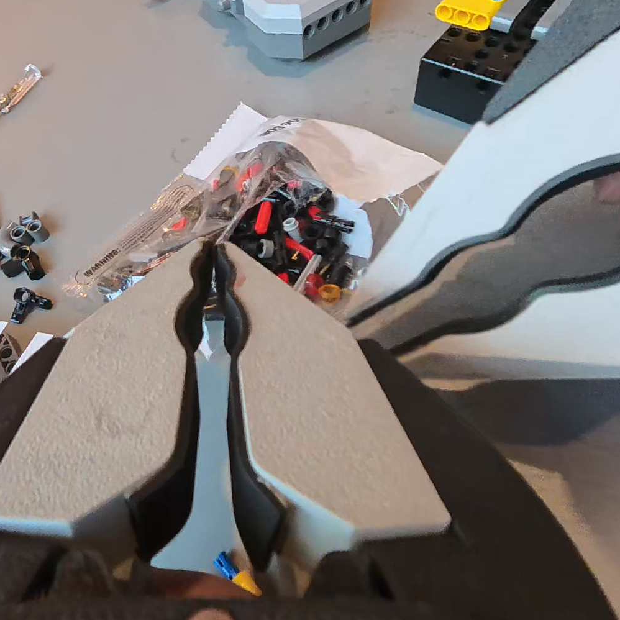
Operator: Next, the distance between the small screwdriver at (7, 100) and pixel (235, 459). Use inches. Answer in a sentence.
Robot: Going straight from the small screwdriver at (7, 100) to pixel (235, 459) covers 11 inches.
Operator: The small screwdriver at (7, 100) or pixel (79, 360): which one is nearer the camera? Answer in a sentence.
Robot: Looking at the small screwdriver at (7, 100) and pixel (79, 360), what sits nearer the lens is pixel (79, 360).
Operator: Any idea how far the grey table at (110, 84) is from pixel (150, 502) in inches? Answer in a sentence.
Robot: The segment joining the grey table at (110, 84) and pixel (150, 502) has a length of 11 inches.
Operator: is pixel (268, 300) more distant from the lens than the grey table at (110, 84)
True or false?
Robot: false
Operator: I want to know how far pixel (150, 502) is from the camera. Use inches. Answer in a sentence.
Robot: In this image, the depth of pixel (150, 502) is roughly 3 inches.
